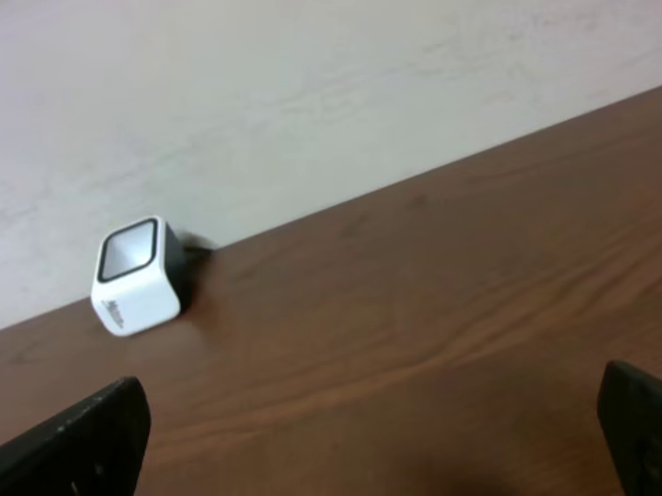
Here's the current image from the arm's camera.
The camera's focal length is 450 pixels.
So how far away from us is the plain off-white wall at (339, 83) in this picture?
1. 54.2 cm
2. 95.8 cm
1.
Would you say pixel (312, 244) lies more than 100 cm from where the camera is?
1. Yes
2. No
2.
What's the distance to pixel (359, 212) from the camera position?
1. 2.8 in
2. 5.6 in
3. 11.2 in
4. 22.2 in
4.
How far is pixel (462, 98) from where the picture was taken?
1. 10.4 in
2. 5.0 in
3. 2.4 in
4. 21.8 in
4.
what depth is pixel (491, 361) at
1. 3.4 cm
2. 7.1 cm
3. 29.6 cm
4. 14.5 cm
3.
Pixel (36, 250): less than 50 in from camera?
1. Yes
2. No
1.
